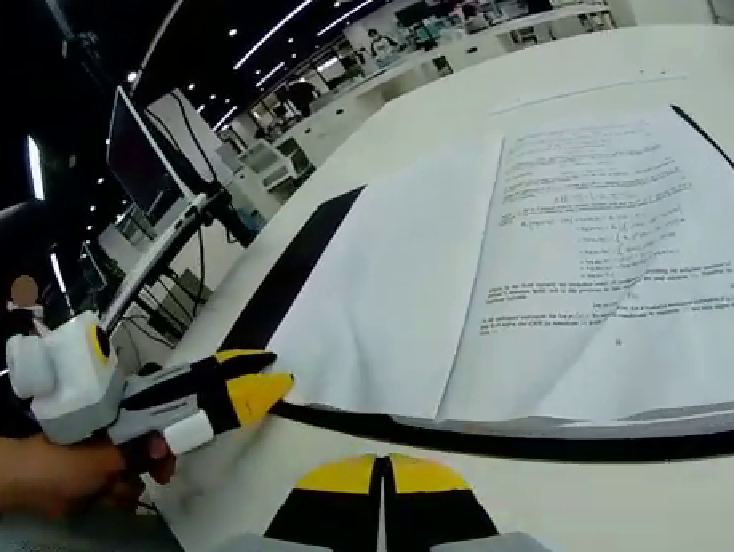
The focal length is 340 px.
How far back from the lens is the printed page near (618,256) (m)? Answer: About 0.131m from the camera.
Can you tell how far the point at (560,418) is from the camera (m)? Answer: Estimated at 0.099m.
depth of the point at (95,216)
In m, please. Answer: Roughly 4.582m.
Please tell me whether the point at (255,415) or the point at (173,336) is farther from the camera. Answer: the point at (173,336)
